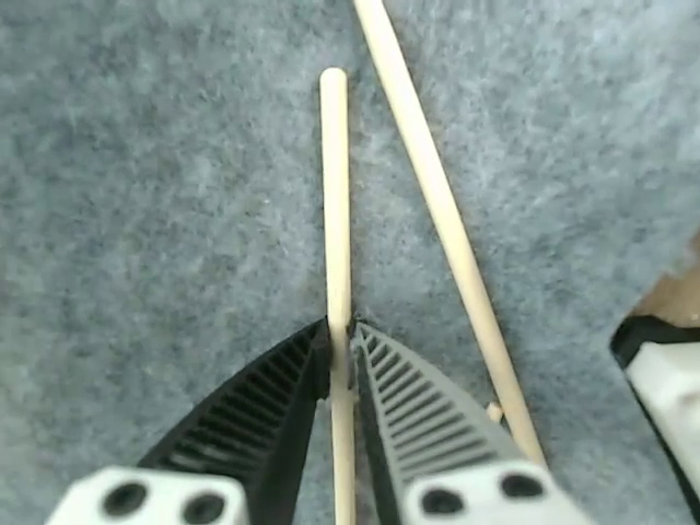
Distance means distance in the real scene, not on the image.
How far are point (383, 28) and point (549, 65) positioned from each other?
3.5 centimetres

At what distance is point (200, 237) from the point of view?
0.385 ft

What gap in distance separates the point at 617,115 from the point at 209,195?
90mm

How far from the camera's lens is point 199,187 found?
0.374ft

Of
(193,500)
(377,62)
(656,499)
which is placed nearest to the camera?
(193,500)

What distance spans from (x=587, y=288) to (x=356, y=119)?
0.213 ft

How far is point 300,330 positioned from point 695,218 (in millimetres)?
91

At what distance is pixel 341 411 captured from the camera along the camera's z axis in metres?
0.12

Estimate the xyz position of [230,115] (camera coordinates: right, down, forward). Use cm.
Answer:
(-2.6, -3.2, 10.9)

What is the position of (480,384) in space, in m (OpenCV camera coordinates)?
(0.033, 0.031, 0.124)

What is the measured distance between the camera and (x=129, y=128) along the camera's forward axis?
0.364ft

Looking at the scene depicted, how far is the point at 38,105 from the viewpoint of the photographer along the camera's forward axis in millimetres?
111

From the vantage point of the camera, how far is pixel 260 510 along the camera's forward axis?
7.9cm

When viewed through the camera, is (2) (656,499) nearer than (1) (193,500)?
No

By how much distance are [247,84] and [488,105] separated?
0.05 m

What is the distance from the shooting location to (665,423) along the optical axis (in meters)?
0.11

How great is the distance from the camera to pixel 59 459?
137mm

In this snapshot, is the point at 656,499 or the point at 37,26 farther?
the point at 656,499

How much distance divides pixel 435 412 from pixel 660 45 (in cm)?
8.5

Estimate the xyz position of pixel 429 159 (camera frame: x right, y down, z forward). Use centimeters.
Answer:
(1.7, -2.2, 10.6)

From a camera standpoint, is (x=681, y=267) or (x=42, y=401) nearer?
(x=681, y=267)

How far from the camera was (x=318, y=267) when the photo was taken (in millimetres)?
118

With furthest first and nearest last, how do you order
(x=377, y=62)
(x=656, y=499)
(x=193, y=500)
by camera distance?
(x=656, y=499) > (x=377, y=62) > (x=193, y=500)
